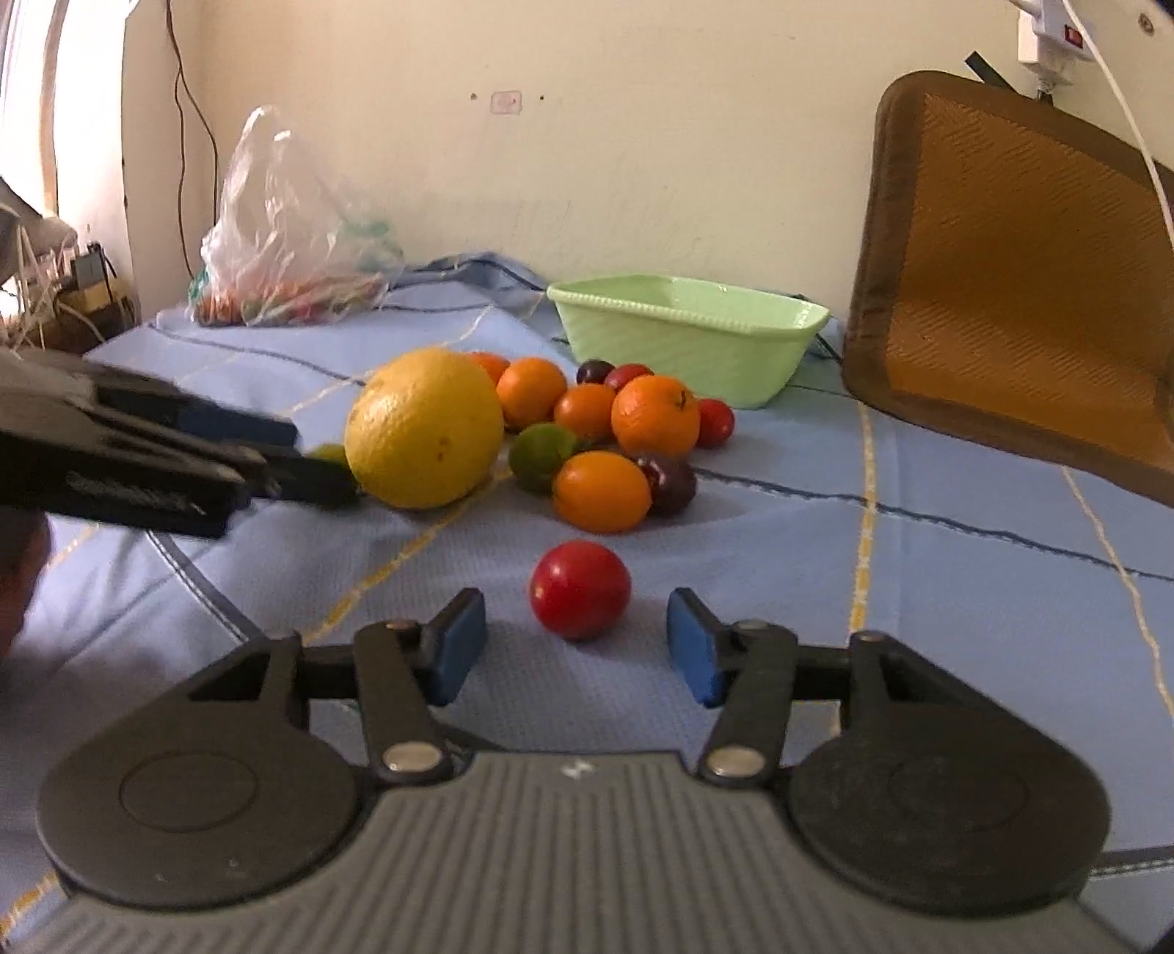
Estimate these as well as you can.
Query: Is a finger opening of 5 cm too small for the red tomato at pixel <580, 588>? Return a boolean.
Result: False
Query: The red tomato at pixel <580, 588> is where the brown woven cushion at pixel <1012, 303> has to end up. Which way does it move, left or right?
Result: Left
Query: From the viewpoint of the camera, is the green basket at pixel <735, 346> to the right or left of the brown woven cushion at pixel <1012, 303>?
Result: Left
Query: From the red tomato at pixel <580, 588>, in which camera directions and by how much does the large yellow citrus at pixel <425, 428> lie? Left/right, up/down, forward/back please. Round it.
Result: 5 cm left / 5 cm up / 4 cm forward
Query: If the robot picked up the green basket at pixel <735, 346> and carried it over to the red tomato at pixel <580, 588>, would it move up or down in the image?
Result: Down
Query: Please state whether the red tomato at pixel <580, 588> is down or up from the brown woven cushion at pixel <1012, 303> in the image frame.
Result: Down
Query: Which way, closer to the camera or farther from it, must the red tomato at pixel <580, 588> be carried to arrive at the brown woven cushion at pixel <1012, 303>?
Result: Farther
